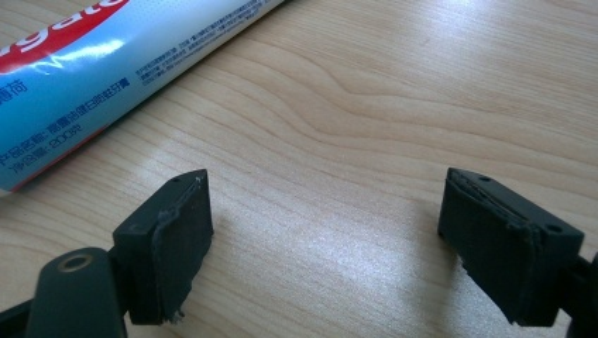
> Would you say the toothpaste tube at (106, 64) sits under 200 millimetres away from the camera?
yes
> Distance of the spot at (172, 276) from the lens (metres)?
approx. 0.064 metres
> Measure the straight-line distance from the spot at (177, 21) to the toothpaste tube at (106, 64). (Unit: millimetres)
approx. 32 millimetres
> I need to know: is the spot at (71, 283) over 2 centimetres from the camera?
yes
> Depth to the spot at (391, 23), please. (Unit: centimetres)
approx. 15.7 centimetres
